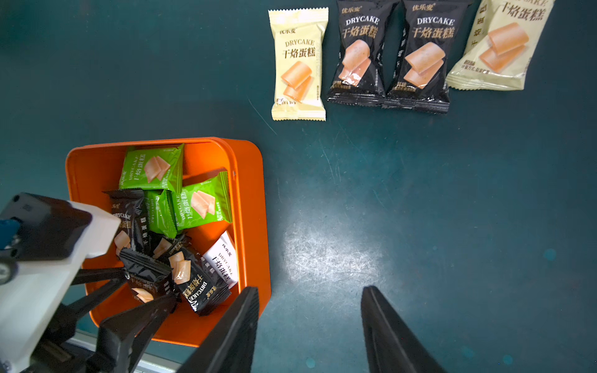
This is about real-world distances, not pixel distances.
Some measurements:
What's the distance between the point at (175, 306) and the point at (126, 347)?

Looks like 8.7 centimeters.

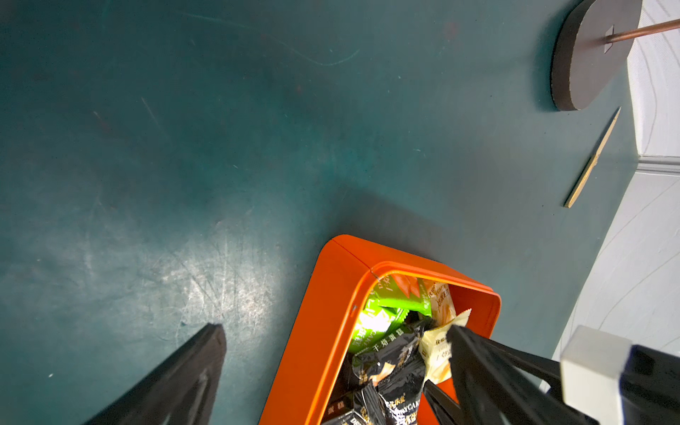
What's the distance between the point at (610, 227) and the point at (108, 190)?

Looks like 90.5 centimeters.

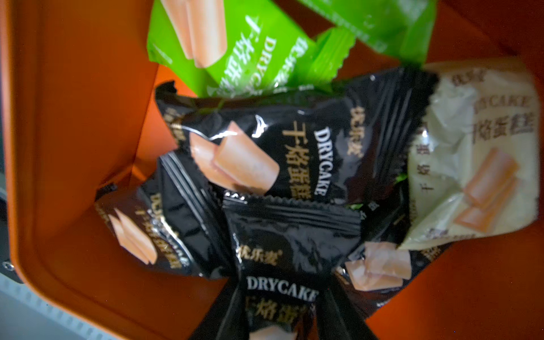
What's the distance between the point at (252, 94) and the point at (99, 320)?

Looks like 11.6 centimeters.

